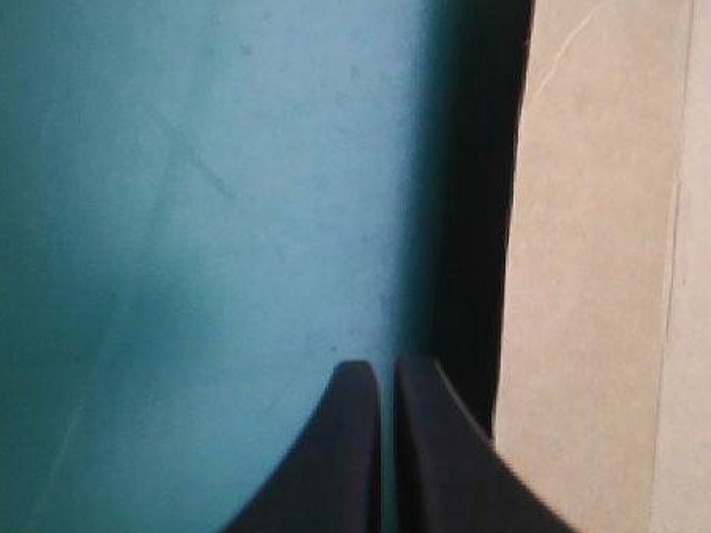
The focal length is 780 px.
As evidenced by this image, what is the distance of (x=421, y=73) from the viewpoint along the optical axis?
259 mm

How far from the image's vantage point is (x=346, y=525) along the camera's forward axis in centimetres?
7.6

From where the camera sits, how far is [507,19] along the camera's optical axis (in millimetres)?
269

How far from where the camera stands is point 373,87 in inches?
9.94

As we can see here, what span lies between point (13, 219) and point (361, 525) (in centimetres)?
17.2

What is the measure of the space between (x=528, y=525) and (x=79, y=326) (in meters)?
0.176

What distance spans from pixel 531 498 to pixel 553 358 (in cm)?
15.8

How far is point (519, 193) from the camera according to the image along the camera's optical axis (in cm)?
22.5

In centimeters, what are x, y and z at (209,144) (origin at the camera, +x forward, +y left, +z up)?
(23.3, 4.4, 3.6)

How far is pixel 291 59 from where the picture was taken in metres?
0.242

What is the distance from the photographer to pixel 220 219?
23.4cm

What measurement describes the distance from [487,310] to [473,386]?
0.086 feet

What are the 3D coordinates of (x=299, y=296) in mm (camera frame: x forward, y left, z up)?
(244, 17, -9)

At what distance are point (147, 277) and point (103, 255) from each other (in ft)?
0.045

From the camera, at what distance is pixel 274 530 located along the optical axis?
0.076m

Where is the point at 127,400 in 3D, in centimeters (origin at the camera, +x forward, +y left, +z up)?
(22.9, 6.5, -3.8)

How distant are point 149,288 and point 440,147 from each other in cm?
10.4

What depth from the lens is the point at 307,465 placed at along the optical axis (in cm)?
8.8
